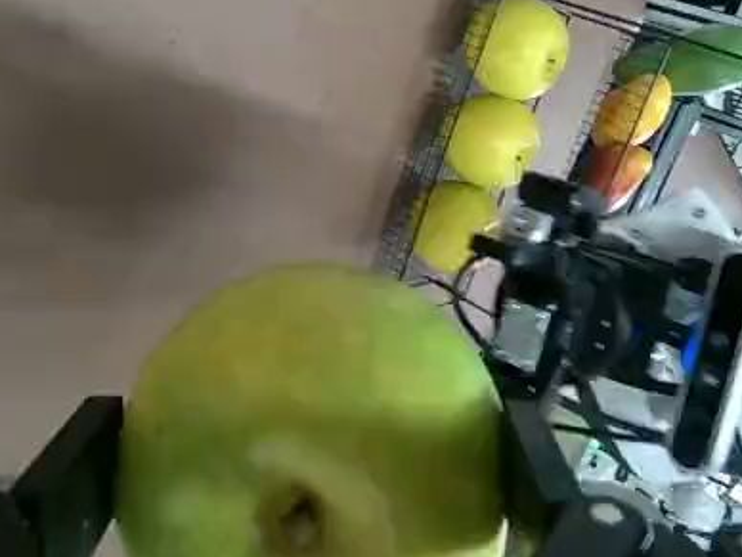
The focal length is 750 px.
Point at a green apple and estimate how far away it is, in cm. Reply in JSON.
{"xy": [306, 464], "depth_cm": 12.5}
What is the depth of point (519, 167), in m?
0.843
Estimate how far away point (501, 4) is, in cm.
80.1
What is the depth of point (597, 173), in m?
0.837
